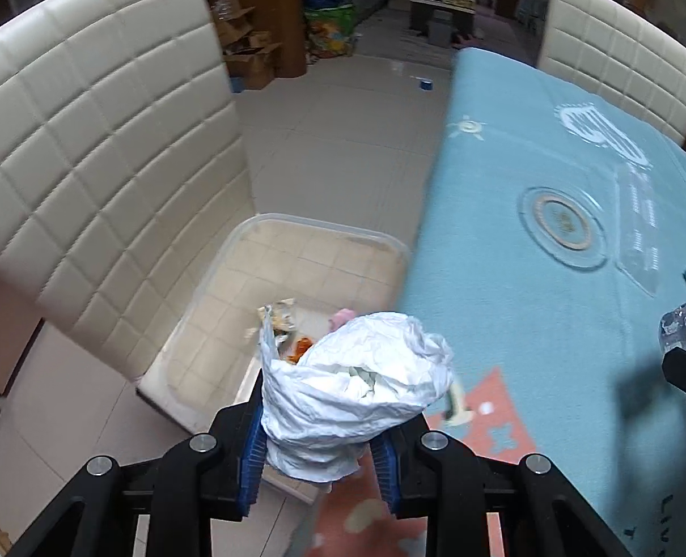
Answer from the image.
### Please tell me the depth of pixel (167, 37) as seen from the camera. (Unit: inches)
11.8in

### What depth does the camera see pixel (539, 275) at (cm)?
21.0cm

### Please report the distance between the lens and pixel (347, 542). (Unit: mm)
126mm

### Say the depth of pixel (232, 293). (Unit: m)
0.439m

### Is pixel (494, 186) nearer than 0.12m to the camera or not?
no

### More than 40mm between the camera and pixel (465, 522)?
yes

